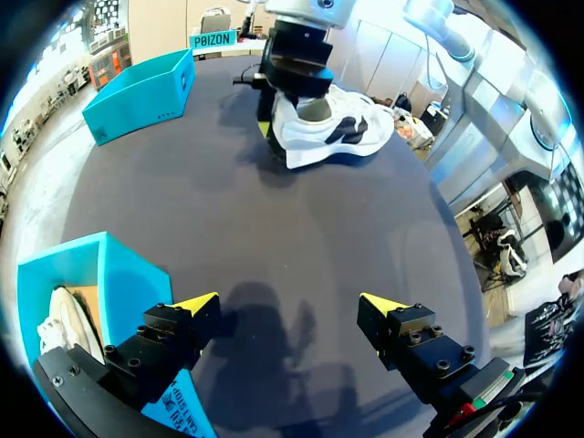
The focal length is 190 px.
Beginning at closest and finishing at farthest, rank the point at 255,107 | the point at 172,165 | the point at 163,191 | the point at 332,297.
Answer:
the point at 332,297 → the point at 163,191 → the point at 172,165 → the point at 255,107

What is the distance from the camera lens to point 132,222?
0.252 m

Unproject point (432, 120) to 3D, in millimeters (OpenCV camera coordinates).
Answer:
(1814, -1312, 1717)

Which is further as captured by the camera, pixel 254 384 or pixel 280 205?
pixel 280 205

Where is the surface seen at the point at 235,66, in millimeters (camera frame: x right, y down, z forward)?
(-243, -696, 620)

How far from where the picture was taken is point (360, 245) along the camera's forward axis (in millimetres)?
300

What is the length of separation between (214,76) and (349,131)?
621mm

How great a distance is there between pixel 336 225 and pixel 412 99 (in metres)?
2.992

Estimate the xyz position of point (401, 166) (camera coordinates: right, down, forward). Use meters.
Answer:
(0.288, -0.147, 0.426)

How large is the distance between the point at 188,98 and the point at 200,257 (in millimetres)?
518

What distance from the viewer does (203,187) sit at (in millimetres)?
305

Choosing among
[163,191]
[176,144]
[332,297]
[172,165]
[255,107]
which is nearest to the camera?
[332,297]

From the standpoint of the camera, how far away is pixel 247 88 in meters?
0.504

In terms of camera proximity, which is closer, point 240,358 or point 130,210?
point 240,358

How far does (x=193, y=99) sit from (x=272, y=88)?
0.409 metres

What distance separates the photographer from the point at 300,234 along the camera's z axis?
29.3 cm

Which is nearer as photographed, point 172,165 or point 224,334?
point 224,334

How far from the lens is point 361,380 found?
197 millimetres

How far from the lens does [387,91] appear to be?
2.048 meters

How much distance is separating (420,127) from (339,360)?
2592 mm

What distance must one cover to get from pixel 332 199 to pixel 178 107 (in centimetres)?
44.5

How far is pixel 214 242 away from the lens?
26.5 centimetres

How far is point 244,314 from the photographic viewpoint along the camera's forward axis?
22.6cm
